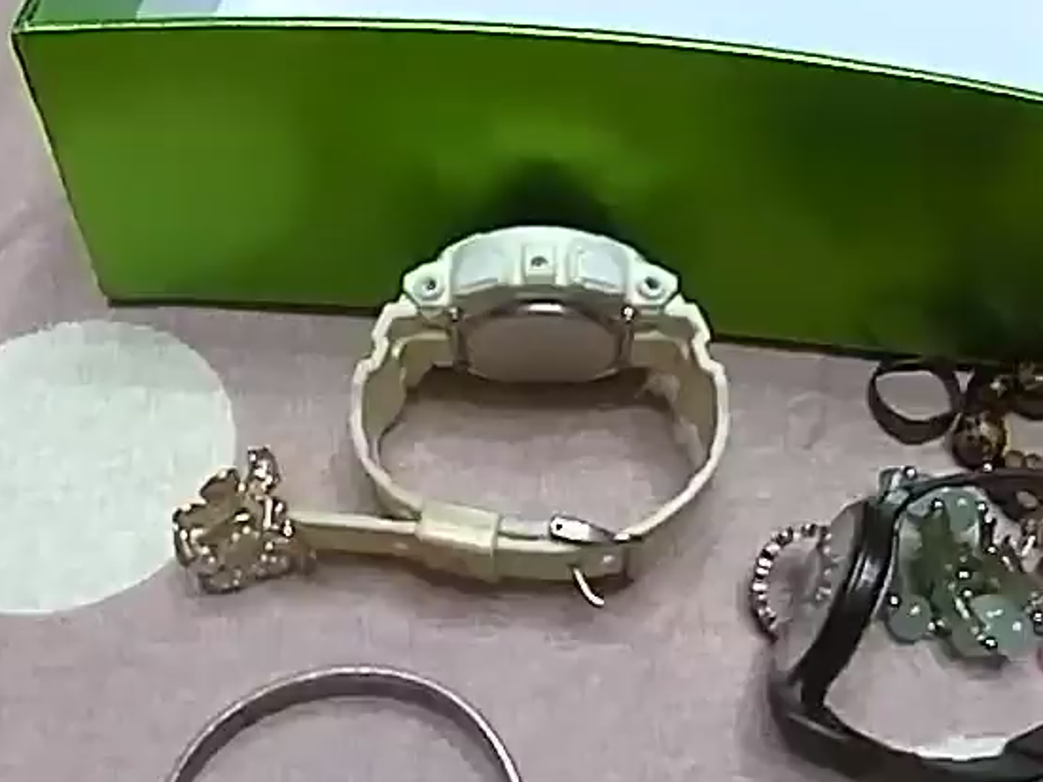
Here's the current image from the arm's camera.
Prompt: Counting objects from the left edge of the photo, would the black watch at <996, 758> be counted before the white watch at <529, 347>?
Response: No

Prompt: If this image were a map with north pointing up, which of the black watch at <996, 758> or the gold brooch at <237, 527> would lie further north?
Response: The gold brooch

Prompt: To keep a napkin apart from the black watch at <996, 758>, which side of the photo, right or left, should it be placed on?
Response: Left

